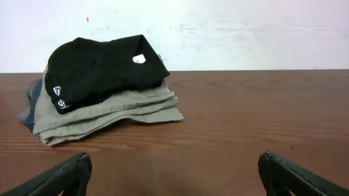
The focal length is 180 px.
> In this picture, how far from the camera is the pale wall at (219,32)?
roughly 55.7cm
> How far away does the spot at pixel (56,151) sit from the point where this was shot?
roughly 30.7cm
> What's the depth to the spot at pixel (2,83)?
roughly 50.9cm
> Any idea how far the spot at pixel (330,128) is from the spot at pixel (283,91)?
roughly 15.7cm
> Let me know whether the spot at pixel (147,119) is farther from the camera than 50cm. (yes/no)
no
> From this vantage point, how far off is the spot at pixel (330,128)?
roughly 37.8cm
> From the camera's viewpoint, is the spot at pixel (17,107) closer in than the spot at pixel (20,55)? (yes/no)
yes
